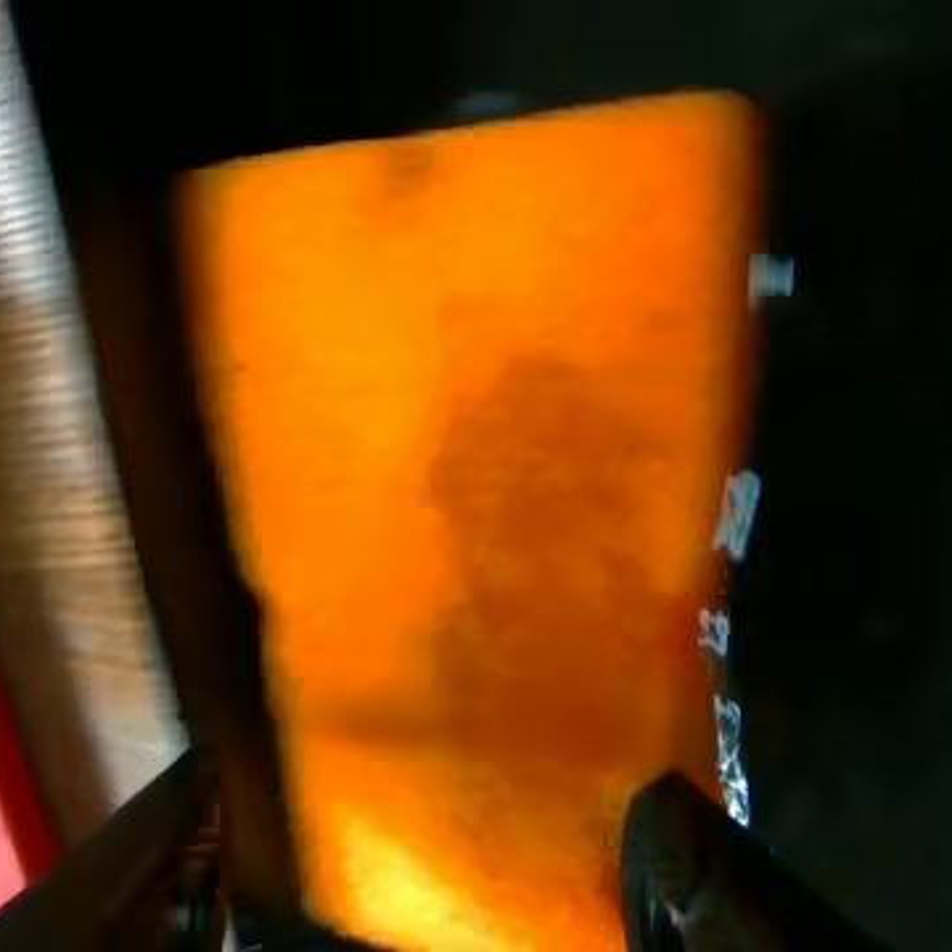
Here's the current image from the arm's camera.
the orange sponge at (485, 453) lateral offset from jaws: 0.6 centimeters right
in-hand camera vertical offset from the gripper's centerline to the orange sponge: 3.9 centimeters up
